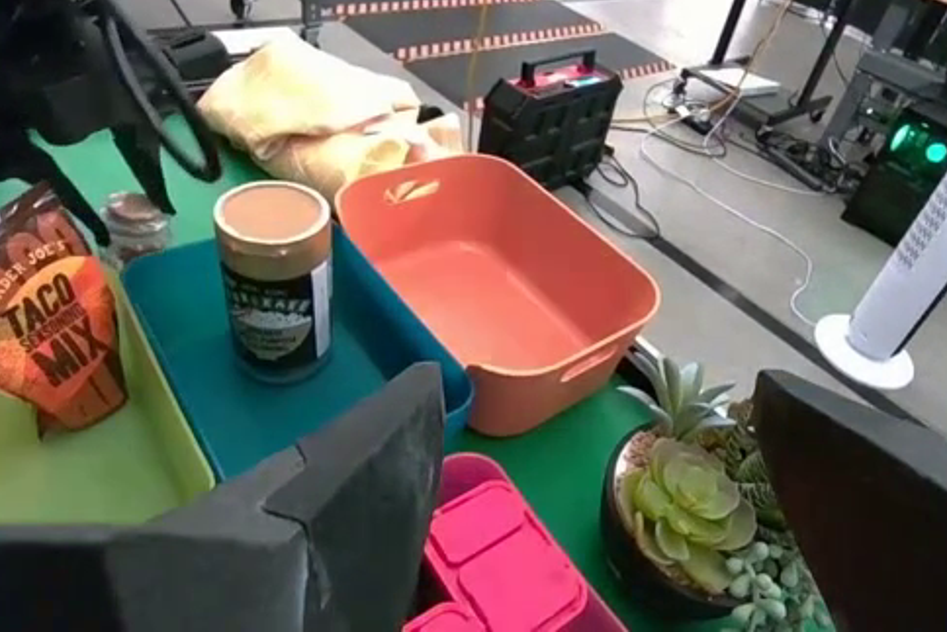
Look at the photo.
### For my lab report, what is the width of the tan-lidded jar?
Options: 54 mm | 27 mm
54 mm

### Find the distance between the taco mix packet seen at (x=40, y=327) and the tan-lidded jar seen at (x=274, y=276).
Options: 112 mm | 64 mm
112 mm

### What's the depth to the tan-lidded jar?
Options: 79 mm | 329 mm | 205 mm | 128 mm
329 mm

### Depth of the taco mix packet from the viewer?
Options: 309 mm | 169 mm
309 mm

